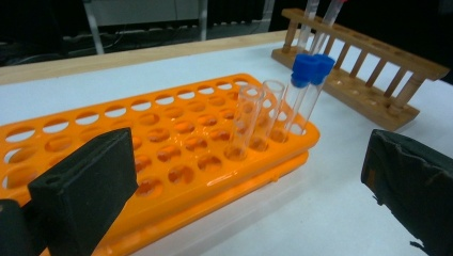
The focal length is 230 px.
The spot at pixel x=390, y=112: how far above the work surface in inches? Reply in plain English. Measured up from the work surface, the spot at pixel x=390, y=112 is at 0.7 inches.
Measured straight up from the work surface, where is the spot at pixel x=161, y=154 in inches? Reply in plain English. The spot at pixel x=161, y=154 is 1.8 inches above the work surface.
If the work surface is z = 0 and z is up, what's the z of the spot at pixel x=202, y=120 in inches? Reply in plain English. The spot at pixel x=202, y=120 is 1.8 inches above the work surface.
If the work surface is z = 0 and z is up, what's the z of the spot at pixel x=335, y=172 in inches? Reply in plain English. Relative to the work surface, the height of the spot at pixel x=335, y=172 is 0.0 inches.
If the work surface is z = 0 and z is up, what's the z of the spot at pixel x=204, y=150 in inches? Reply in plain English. The spot at pixel x=204, y=150 is 1.9 inches above the work surface.
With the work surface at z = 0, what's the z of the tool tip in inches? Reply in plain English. The tool tip's height over the work surface is 4.0 inches.
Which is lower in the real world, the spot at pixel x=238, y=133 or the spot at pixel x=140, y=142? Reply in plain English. The one that's lower is the spot at pixel x=140, y=142.
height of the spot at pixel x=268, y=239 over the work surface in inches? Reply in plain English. Relative to the work surface, the height of the spot at pixel x=268, y=239 is 0.0 inches.
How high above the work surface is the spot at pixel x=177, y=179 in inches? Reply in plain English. Relative to the work surface, the height of the spot at pixel x=177, y=179 is 1.6 inches.
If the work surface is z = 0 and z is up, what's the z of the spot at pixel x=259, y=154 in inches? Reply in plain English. Relative to the work surface, the height of the spot at pixel x=259, y=154 is 1.9 inches.
